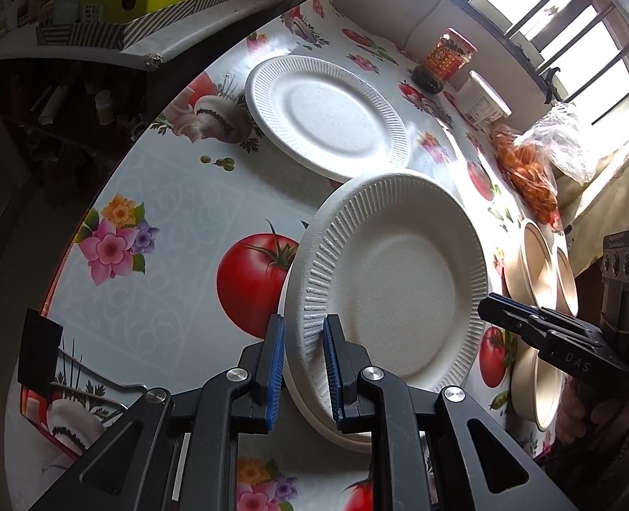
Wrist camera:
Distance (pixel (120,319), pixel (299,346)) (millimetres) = 102
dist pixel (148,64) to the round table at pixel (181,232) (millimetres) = 223
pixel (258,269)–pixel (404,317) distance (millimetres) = 99
